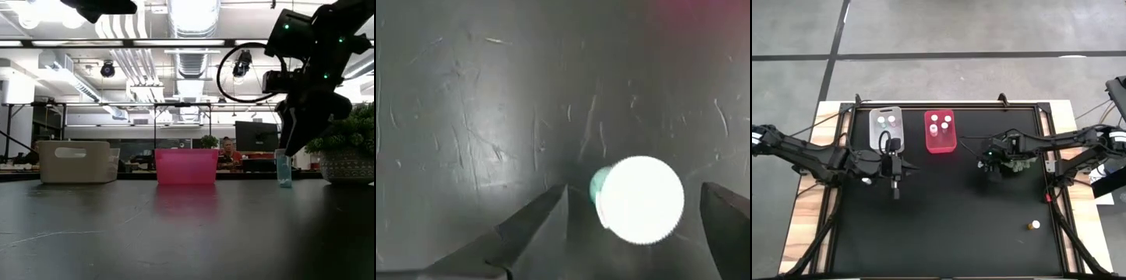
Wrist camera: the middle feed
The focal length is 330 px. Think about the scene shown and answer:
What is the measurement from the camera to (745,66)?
0.169m

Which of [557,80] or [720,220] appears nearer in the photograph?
[720,220]

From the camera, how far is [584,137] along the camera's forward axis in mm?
167

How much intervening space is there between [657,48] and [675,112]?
35 mm

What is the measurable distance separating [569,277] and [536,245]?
9.7 centimetres

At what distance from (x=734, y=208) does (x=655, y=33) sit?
0.390 feet

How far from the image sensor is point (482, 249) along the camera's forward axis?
0.221 feet

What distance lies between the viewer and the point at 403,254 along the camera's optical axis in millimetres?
161

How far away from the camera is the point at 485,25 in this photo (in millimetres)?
170

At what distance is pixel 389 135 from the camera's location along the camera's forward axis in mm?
164

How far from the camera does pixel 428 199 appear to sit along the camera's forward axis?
0.163 m

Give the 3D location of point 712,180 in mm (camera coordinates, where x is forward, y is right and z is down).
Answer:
(166, 80, 22)

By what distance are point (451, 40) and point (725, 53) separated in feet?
0.463

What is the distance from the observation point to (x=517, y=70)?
0.170 meters

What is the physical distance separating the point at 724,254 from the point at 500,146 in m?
0.113

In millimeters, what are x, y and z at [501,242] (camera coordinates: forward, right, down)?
(70, -12, 21)

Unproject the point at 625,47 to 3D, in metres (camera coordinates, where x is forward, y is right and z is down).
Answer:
(0.171, 0.033, -0.048)

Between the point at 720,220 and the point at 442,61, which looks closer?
the point at 720,220

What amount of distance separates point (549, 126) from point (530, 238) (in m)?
0.100

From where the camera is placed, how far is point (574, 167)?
165mm
